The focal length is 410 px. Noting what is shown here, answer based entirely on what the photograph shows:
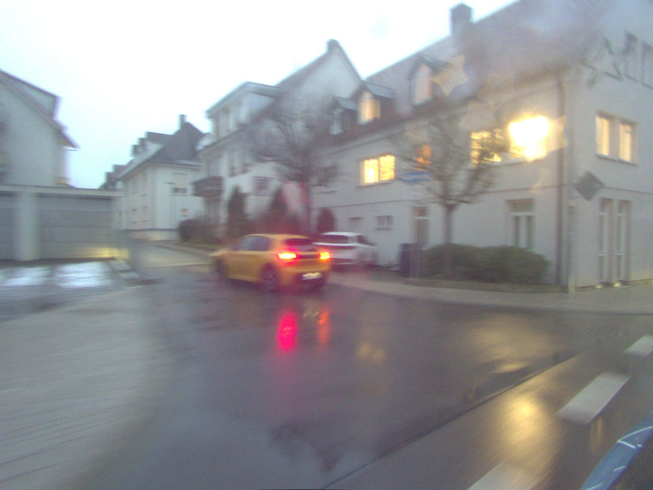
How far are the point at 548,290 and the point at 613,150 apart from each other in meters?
5.50

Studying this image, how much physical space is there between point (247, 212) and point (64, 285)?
15.5 meters

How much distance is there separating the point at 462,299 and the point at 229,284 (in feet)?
19.6

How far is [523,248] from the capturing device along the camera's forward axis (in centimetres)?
1255

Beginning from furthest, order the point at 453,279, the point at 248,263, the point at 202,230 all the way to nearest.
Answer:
the point at 202,230
the point at 453,279
the point at 248,263

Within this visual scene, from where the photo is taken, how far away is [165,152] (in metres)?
38.4

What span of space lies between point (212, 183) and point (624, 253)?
73.8ft

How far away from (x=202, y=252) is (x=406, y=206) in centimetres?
1148

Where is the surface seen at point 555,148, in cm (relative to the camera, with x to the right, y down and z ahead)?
(706, -290, 1292)

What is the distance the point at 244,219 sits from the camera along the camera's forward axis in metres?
21.6

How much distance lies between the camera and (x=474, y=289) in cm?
1139

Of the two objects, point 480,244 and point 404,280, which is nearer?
point 404,280

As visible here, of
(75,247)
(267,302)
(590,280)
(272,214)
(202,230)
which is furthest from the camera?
(202,230)

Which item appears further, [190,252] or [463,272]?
[190,252]

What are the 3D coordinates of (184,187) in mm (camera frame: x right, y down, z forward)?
(-13969, -5404, 38996)

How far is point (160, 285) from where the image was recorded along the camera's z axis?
10.9 m

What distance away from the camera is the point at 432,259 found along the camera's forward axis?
13306 millimetres

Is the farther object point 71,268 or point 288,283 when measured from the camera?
point 71,268

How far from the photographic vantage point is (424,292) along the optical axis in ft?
35.3

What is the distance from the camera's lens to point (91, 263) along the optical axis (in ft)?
43.9

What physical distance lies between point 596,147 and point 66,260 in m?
17.6

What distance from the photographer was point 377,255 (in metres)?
19.8

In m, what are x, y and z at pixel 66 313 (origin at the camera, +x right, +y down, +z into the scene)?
(-4.47, 1.13, 6.76)
